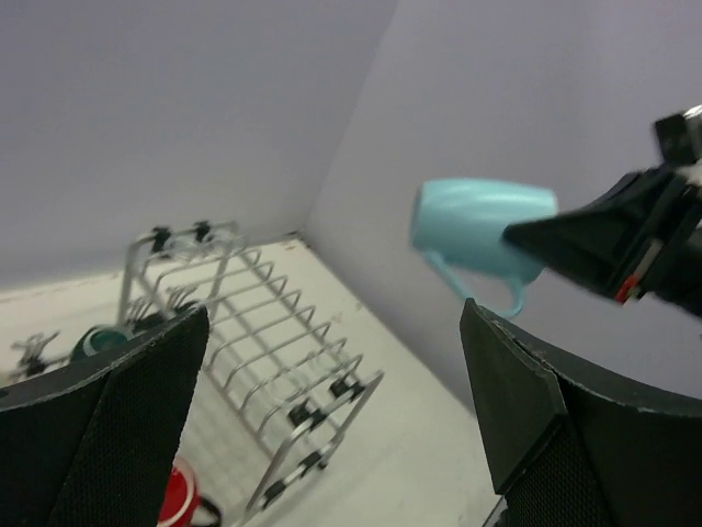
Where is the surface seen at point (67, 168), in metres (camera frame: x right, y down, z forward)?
(-0.427, -0.145, 0.622)

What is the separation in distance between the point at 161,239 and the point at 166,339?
0.441 m

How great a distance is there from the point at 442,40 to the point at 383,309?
0.586 meters

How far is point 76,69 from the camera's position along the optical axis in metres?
0.550

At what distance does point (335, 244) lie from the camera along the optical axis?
3.591ft

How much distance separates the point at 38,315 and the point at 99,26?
1.364 feet

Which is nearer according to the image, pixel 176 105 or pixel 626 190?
pixel 626 190

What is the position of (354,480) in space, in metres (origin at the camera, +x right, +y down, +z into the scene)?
(-0.005, 0.323, 0.644)

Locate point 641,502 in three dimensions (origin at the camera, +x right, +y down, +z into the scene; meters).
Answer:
(0.041, 0.034, 0.061)

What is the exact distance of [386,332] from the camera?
951 millimetres

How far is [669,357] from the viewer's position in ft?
2.210

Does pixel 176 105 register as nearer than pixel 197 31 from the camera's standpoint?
No

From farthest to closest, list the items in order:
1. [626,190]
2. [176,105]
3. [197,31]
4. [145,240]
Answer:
[176,105] > [197,31] > [145,240] > [626,190]

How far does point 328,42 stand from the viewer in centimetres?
80.5

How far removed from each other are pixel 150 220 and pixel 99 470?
2.575ft

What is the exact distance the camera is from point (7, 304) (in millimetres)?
625

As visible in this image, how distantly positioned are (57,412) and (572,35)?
831 millimetres

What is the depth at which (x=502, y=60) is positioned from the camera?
75.8cm

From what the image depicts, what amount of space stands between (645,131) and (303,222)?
761 millimetres

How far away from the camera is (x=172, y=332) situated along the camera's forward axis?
4.64 inches

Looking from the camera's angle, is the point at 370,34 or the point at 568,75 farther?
the point at 370,34

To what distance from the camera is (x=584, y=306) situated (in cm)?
74.2

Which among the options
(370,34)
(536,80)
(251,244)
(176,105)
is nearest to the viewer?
(176,105)
